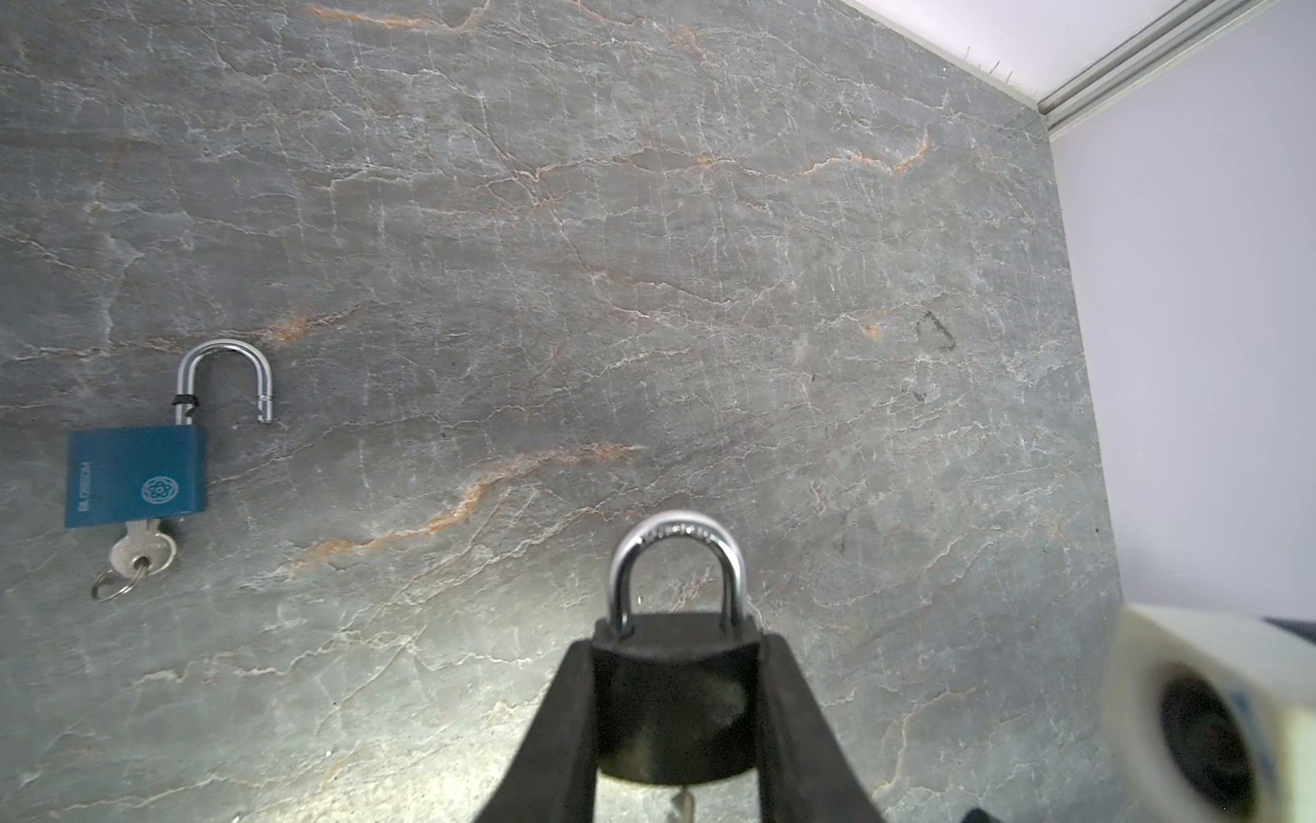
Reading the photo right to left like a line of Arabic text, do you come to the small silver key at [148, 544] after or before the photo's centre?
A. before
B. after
B. after
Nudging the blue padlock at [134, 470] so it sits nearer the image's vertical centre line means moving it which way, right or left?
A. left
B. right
B. right
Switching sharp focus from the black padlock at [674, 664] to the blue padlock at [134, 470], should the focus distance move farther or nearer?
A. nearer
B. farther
B. farther
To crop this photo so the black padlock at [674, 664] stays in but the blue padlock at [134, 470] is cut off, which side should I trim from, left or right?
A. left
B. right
A. left
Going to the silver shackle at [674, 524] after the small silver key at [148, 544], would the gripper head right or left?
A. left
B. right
B. right
